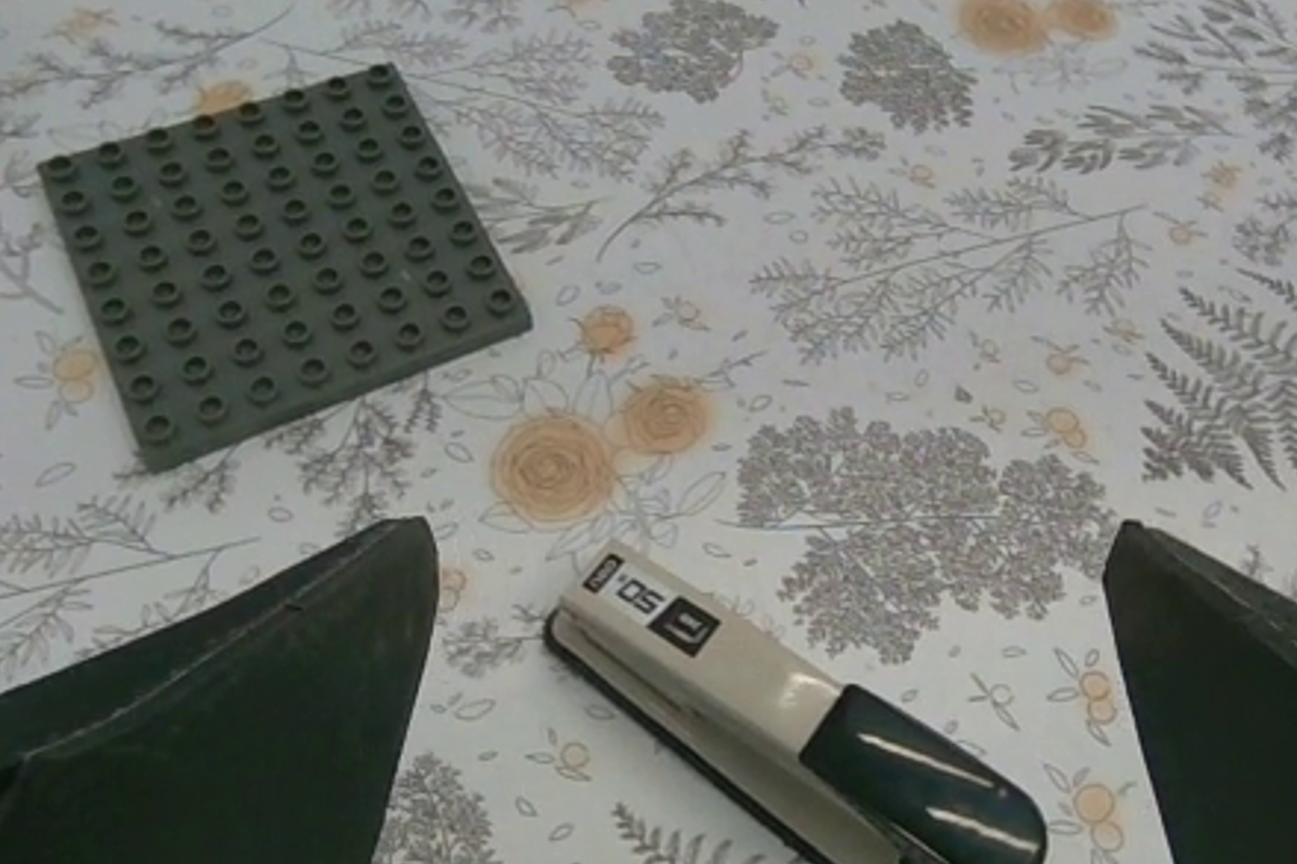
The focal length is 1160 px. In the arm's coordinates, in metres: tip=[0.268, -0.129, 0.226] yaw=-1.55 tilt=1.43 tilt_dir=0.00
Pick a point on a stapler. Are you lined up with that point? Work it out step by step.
Stapler: pixel (791, 744)
Spot straight below the gripper: (654, 853)
Offset right in the picture ≈ 0.030 m
Offset up in the picture ≈ 0.019 m
Picture right, in the arm's axes = (cos(yaw), sin(yaw)) = (cos(-1.55), sin(-1.55)) = (0.021, -1.000)
Picture up, in the arm's axes = (-sin(yaw), cos(yaw)) = (1.000, 0.021)
Move = offset right * picture right + offset up * picture up = 0.030 * (0.021, -1.000) + 0.019 * (1.000, 0.021) = (0.020, -0.030) m
Target = tip + move = (0.268, -0.129) + (0.020, -0.030) = (0.288, -0.159) m
Length of the move = sqrt(0.020^2 + (-0.030)^2) = 0.036 m
Lined up (within 0.02 m)? 0.036 >= 0.02, so no
